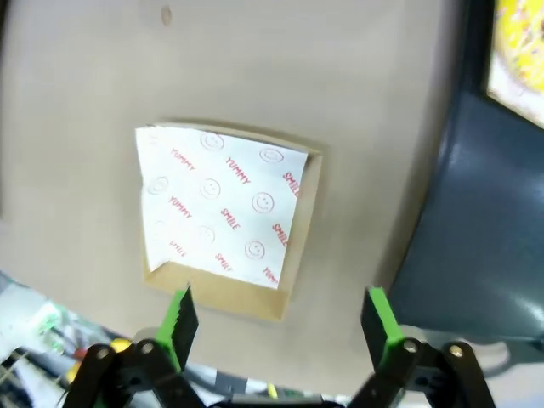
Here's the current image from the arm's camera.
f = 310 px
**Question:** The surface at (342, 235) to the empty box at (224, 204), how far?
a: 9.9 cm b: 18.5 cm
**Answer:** a

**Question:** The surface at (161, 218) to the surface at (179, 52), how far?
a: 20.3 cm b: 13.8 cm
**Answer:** b

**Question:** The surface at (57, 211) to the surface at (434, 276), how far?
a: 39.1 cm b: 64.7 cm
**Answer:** a

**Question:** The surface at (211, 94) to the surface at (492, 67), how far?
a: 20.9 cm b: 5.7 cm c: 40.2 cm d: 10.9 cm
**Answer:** a

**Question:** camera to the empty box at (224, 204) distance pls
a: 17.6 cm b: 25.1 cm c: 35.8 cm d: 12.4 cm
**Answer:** b

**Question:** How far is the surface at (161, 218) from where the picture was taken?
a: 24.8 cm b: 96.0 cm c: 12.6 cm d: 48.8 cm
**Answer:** a

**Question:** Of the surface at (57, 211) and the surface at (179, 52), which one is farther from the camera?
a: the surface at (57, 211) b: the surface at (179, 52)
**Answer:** a

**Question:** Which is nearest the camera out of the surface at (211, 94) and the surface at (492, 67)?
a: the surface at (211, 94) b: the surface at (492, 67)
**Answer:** b

